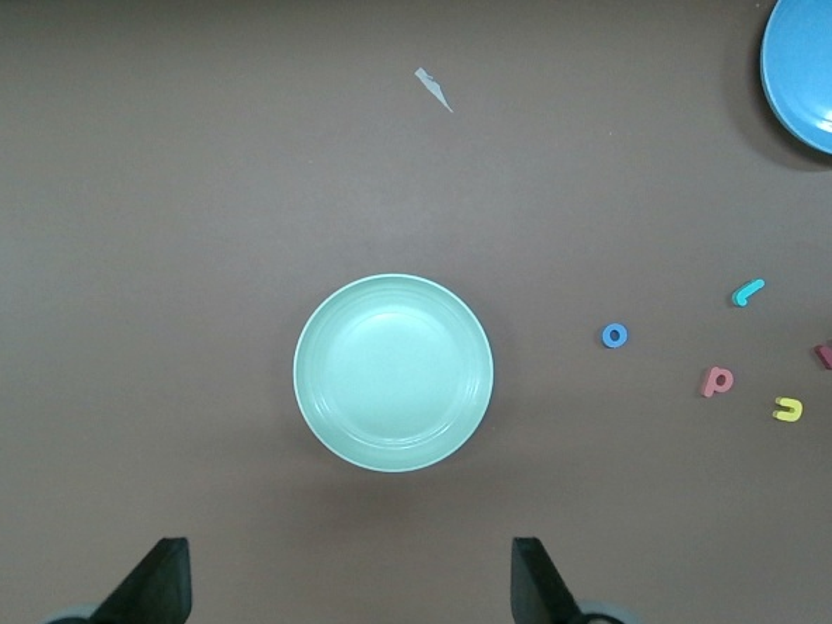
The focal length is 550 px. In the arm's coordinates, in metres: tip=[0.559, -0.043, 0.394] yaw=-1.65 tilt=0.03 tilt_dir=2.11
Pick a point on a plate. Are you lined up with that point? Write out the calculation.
Plate: at (392, 354)
Where the gripper would land: (387, 362)
Offset right in the image ≈ 0.005 m
Offset up in the image ≈ 0.008 m
Image right, in the arm's axes = (cos(yaw), sin(yaw)) = (cos(-1.65), sin(-1.65)) = (-0.079, -0.997)
Image up, in the arm's axes = (-sin(yaw), cos(yaw)) = (0.997, -0.079)
Move = offset right × image right + offset up × image up = 0.005 × (-0.079, -0.997) + 0.008 × (0.997, -0.079) = (0.008, -0.006) m
New position = tip + move = (0.559, -0.043) + (0.008, -0.006) = (0.567, -0.049) m
Distance to move = √(0.008² + (-0.006)²) = 0.010 m
Lined up (within 0.02 m)? 0.010 < 0.02, so yes
